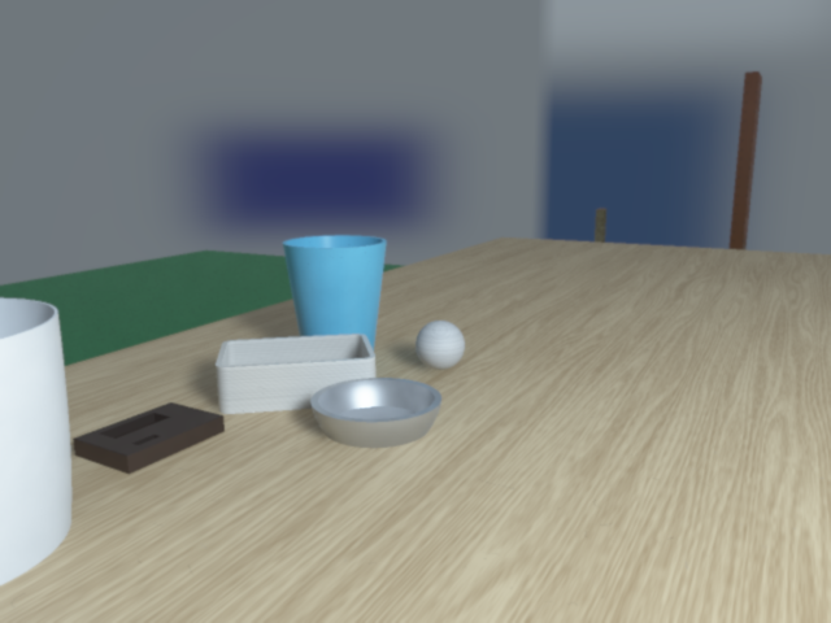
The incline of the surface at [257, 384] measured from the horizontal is 90 degrees.
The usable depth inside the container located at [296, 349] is 0.029 m.
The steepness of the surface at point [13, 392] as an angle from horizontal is 89 degrees.
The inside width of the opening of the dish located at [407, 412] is 0.074 m.
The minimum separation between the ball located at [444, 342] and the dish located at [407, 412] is 0.069 m.
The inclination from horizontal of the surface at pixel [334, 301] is 82 degrees.
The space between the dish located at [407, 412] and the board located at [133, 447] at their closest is 0.056 m.
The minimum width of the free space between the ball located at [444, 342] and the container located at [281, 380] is 0.041 m.
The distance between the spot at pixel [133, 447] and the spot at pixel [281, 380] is 0.110 m.
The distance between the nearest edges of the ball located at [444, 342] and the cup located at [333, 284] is 0.043 m.
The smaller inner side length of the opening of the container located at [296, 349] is 0.065 m.
